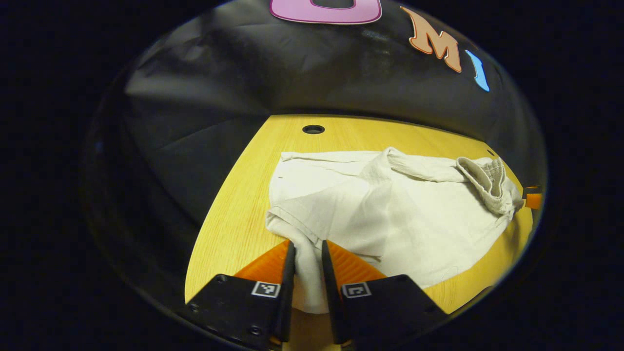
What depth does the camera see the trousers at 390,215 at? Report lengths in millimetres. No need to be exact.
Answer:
around 152 mm
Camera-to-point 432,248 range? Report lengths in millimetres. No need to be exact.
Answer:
around 115 mm
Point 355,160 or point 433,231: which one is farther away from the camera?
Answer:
point 355,160
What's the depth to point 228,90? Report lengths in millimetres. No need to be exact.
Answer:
around 309 mm
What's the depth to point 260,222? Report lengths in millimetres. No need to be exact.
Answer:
around 165 mm
